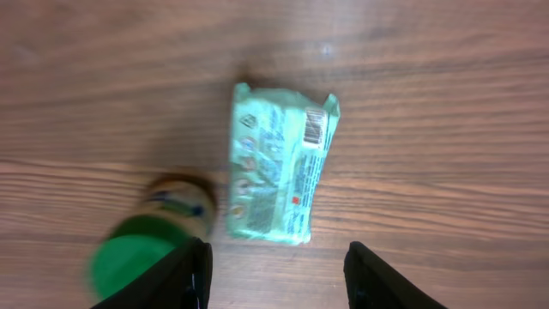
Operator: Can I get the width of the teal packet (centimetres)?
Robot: Approximately 6.8 cm
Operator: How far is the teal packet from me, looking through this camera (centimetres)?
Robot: Approximately 20.1 cm
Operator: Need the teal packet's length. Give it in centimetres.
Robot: Approximately 11.4 cm
